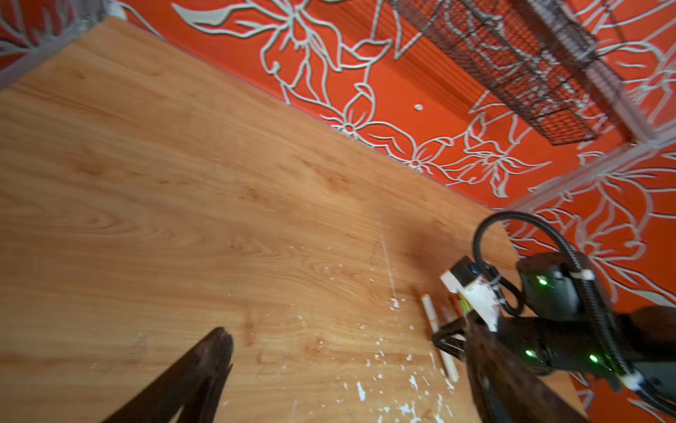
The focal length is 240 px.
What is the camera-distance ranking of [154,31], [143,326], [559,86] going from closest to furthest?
1. [143,326]
2. [154,31]
3. [559,86]

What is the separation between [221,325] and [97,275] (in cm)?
12.9

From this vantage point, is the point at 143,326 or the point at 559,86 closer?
the point at 143,326

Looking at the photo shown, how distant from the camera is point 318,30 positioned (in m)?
0.452

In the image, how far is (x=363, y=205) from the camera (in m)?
0.497

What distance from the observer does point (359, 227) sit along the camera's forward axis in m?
0.459

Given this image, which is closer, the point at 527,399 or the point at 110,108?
the point at 527,399

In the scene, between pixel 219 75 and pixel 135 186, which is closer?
pixel 135 186

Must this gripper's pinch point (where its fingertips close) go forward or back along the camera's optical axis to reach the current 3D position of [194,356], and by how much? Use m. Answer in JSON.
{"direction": "back", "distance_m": 0.020}

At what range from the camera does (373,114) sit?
1.917ft

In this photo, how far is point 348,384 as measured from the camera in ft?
1.016

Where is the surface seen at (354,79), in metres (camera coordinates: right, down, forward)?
(0.025, -0.255, 0.521)

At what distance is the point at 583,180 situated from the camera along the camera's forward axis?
729 millimetres

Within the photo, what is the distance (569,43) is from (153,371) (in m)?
0.778

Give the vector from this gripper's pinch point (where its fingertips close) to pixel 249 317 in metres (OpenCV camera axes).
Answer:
(-0.114, 0.078, 0.195)

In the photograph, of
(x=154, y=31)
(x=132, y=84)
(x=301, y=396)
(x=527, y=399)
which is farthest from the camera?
(x=154, y=31)

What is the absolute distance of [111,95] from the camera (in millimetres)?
331

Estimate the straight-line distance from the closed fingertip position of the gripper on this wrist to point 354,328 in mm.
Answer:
287

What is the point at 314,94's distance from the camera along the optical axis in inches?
21.42

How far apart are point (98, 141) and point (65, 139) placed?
0.027 meters

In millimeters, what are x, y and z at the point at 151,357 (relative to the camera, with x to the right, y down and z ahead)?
(-185, 139, 229)

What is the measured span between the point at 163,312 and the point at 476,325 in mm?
391

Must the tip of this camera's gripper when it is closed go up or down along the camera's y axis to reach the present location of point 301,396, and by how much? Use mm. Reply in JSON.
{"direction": "down", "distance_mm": 160}

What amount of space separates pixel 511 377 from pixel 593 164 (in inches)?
37.59

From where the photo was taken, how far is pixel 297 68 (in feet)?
1.640

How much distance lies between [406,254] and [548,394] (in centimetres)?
43.8

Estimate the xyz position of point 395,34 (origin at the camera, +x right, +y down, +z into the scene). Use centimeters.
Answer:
(10.0, -30.6, 45.9)
